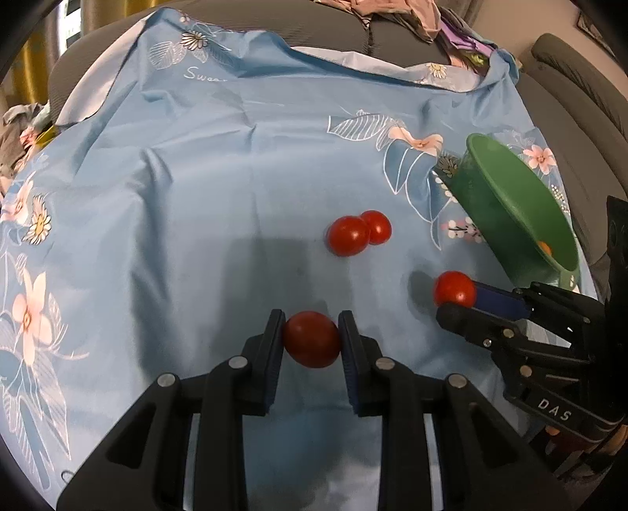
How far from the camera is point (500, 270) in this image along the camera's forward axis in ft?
0.56

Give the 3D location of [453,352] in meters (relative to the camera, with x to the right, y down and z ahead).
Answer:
(0.103, 0.071, 0.147)

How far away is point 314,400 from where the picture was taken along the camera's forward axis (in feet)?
0.42

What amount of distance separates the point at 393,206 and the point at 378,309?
11.2 cm

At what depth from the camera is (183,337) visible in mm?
132

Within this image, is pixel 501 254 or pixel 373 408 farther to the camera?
pixel 501 254

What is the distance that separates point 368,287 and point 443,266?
80mm

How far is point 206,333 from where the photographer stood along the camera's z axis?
13.7 centimetres

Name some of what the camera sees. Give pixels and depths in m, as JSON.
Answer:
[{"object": "blue floral cloth", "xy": [196, 196], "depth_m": 0.192}]

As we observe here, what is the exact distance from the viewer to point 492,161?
25.2 cm

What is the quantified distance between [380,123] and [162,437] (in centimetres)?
33.1

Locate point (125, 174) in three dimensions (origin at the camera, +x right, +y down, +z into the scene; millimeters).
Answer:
(-165, -71, 151)

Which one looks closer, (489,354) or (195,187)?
(489,354)

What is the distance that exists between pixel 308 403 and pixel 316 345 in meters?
0.06

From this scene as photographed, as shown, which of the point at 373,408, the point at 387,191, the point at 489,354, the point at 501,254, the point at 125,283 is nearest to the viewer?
the point at 373,408

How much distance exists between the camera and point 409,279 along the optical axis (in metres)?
0.18

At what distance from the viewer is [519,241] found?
0.15 m

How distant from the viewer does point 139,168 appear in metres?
0.16
